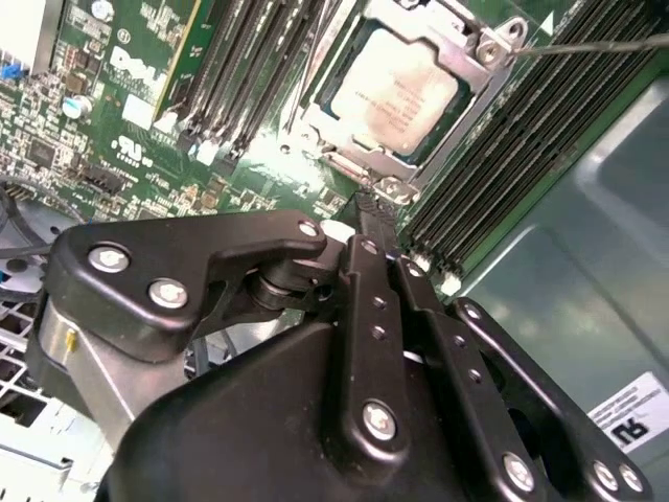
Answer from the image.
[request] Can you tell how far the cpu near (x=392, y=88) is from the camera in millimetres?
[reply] 173 mm
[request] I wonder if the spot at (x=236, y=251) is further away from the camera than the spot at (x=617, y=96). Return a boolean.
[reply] false
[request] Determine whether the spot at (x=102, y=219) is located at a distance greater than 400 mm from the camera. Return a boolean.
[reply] false
